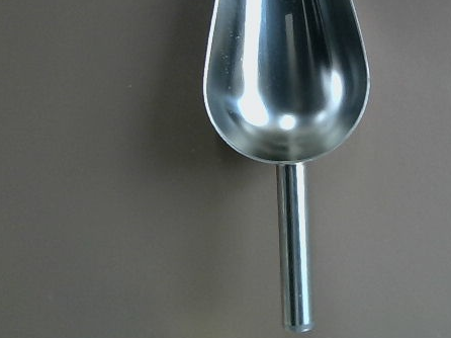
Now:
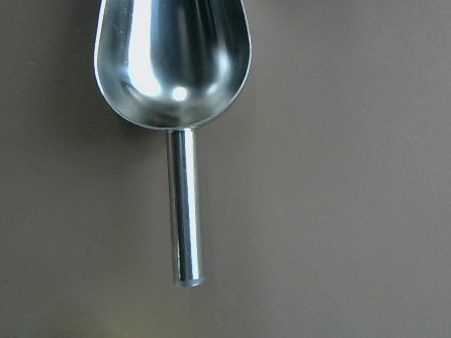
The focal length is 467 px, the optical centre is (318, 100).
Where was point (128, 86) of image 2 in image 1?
[236, 115]
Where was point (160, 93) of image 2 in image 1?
[268, 122]
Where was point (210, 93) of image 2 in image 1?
[320, 122]
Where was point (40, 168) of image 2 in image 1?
[136, 193]
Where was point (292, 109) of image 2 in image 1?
[399, 139]
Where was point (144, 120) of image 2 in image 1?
[254, 153]
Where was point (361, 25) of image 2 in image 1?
out of view
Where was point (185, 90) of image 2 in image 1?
[293, 118]
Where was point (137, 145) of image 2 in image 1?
[235, 172]
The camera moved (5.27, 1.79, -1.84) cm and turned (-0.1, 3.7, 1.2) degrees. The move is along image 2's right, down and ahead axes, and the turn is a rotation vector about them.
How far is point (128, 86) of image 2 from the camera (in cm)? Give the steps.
Match in image 1: (236, 115)
Lens distortion: small
Corrected for the turn = (236, 115) rotated by (0.1, -3.7, -1.2) degrees = (205, 116)
Disparity in x = 205 - 128 = 77 px
Pixels from centre = 205 - 318 = -113 px
Depth = (focal length * move right - pixels from centre * move ahead) / disparity = (467 * 5.27 - (-113) * (-1.84)) / 77 = (2461.09 - 207.92) / 77 = 2253.17 / 77 = 29.3 cm
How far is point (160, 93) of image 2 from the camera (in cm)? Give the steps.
Match in image 1: (268, 122)
Lens distortion: small
Corrected for the turn = (268, 122) rotated by (0.1, -3.7, -1.2) degrees = (238, 123)
Disparity in x = 238 - 160 = 78 px
Pixels from centre = 238 - 318 = -80 px
Depth = (focal length * move right - pixels from centre * move ahead) / disparity = (467 * 5.27 - (-80) * (-1.84)) / 78 = (2461.09 - 147.2) / 78 = 2313.89 / 78 = 29.7 cm
